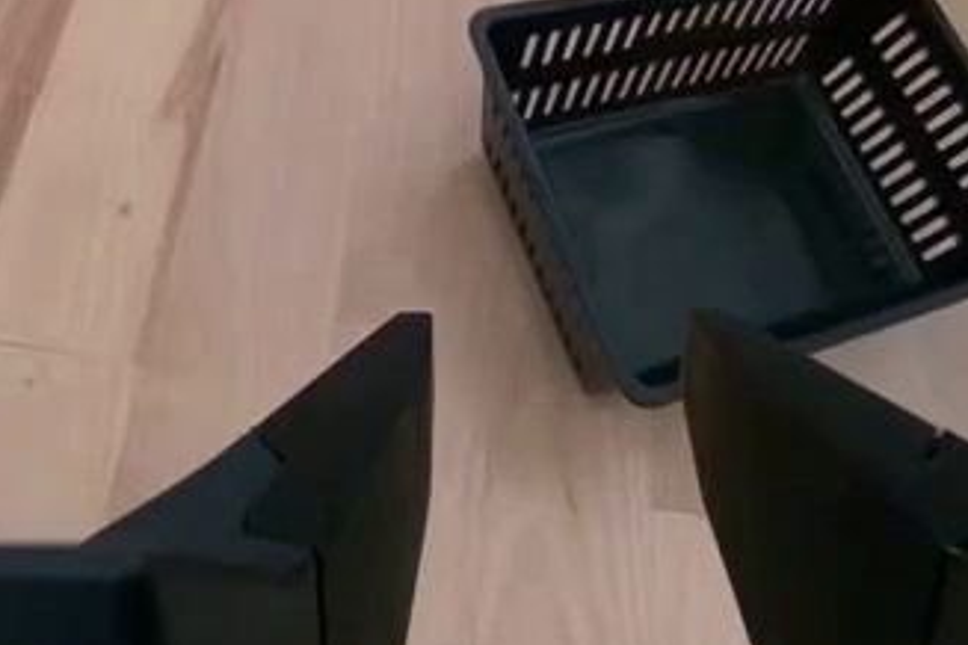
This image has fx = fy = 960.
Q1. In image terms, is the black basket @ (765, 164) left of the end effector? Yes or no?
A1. No

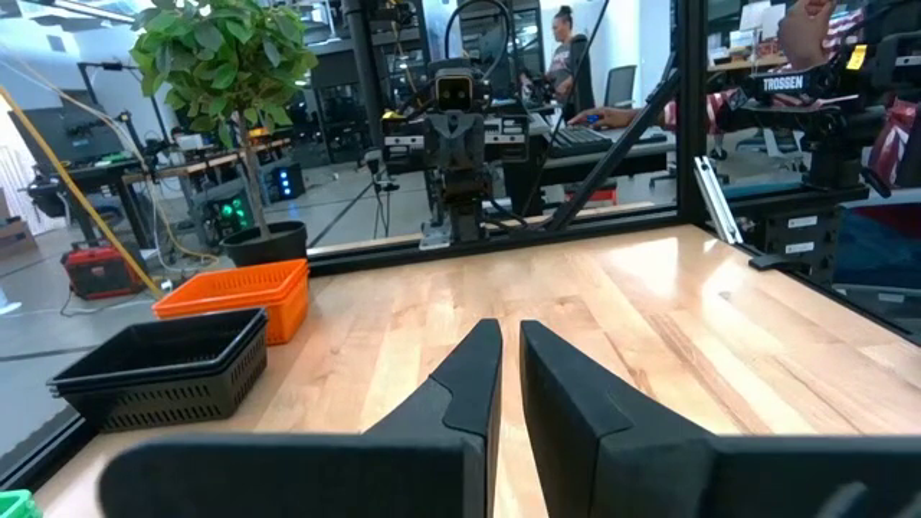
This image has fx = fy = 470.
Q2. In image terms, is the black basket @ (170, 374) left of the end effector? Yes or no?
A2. Yes

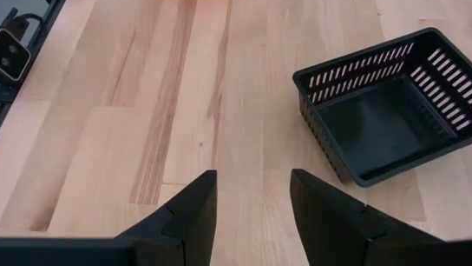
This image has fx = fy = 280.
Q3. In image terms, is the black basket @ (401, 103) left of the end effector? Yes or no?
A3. No

